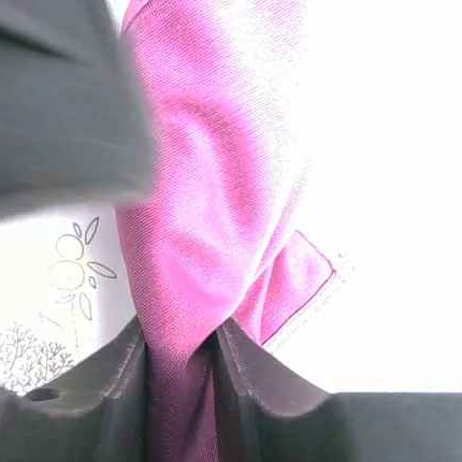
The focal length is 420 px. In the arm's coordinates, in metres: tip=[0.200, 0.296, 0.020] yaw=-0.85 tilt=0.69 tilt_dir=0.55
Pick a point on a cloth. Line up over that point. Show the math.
Cloth: pixel (216, 251)
Spot straight below the gripper: (183, 316)
Gap right in the image ≈ 0.007 m
Gap up in the image ≈ 0.027 m
Image right, in the arm's axes = (cos(yaw), sin(yaw)) = (cos(-0.85), sin(-0.85)) = (0.660, -0.751)
Image up, in the arm's axes = (-sin(yaw), cos(yaw)) = (0.751, 0.660)
Move = gap right × image right + gap up × image up = 0.007 × (0.660, -0.751) + 0.027 × (0.751, 0.660) = (0.025, 0.013) m
New position = tip + move = (0.200, 0.296) + (0.025, 0.013) = (0.225, 0.309) m
Length of the move = √(0.025² + 0.013²) = 0.028 m
Lined up already (within 0.02 m)? 0.028 ≥ 0.02, so no
